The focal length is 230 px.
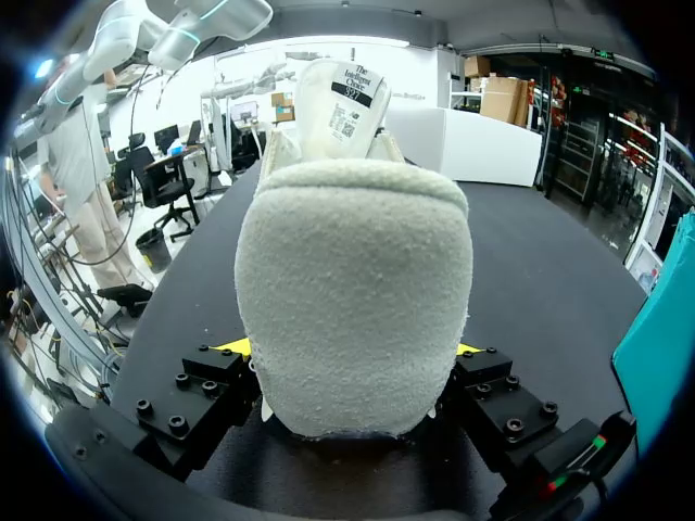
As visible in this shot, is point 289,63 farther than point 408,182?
Yes

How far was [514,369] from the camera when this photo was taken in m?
0.109

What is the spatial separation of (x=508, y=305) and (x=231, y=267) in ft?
0.822

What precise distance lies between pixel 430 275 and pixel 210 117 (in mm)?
2260

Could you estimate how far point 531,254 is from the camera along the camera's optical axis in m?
0.210

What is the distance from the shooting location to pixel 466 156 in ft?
1.227

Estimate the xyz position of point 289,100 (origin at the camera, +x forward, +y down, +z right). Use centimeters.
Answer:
(324.9, -272.1, -104.4)

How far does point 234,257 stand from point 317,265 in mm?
197

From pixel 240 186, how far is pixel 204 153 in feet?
6.761

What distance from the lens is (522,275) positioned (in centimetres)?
18.2

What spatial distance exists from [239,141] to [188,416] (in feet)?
14.650

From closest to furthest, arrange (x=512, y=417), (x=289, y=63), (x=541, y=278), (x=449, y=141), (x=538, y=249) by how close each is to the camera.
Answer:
(x=512, y=417) → (x=541, y=278) → (x=538, y=249) → (x=449, y=141) → (x=289, y=63)

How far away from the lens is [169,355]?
4.66 inches

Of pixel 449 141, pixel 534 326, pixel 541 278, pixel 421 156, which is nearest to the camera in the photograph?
pixel 534 326

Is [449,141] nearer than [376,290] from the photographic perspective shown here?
No

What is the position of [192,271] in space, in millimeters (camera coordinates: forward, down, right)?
(195, 16, -159)

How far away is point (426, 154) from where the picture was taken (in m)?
0.427

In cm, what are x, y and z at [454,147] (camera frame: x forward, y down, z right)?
(36.0, -20.2, 19.5)

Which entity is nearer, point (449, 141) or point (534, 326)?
point (534, 326)

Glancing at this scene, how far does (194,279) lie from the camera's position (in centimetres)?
18.6

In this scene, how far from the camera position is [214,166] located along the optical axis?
1755 millimetres

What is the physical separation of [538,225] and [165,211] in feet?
9.622

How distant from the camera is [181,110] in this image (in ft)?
9.273
